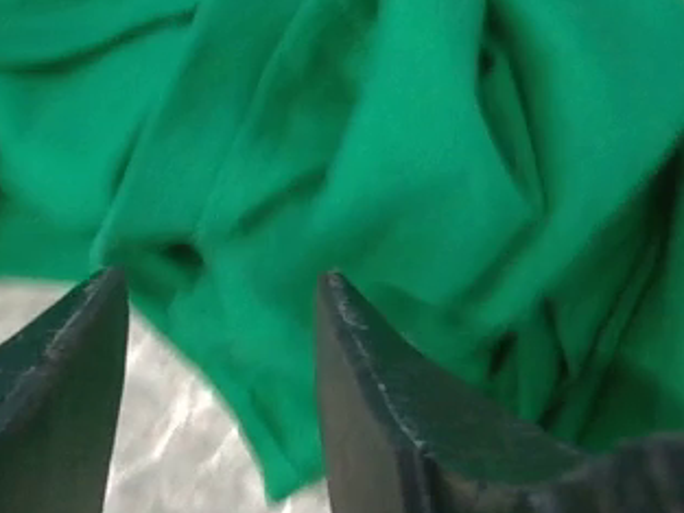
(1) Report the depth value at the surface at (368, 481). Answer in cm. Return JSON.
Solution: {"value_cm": 8.5}
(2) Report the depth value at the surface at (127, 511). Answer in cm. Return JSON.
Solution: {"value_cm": 30.3}
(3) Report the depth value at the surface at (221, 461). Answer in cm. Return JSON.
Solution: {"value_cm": 29.0}
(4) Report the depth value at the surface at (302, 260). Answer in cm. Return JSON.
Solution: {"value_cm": 16.7}
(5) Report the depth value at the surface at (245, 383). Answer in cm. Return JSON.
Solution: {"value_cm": 27.2}
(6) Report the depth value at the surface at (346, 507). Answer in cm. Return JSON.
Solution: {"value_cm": 10.5}
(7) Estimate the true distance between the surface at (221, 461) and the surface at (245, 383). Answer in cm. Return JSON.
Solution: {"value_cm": 3.5}
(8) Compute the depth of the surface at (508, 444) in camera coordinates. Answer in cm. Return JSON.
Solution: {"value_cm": 7.9}
